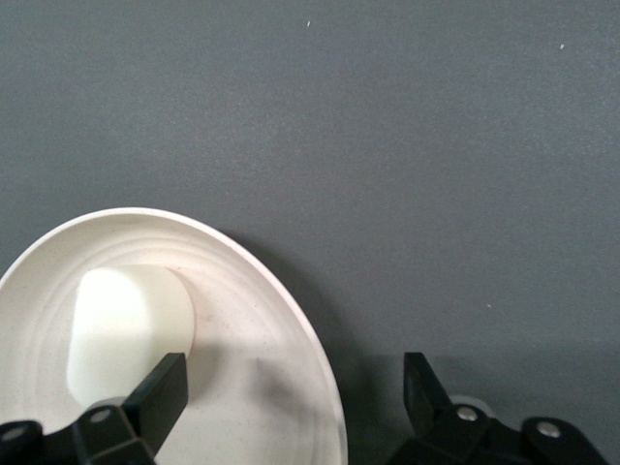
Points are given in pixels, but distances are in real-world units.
Please compute the straight-line distance between point (x=409, y=58) and point (x=482, y=253).
=> 92 mm
What's the z-distance of point (x=261, y=345) from the camera?
=> 171 mm
How far off is point (x=205, y=340) from whoever took this picture?
=> 178 mm
Estimate the camera's range to point (x=93, y=91).
=> 206 mm
At what distance from the camera does point (x=409, y=58) appear?
=> 167 mm
Quick one: depth of point (x=300, y=127)?
=> 178 mm
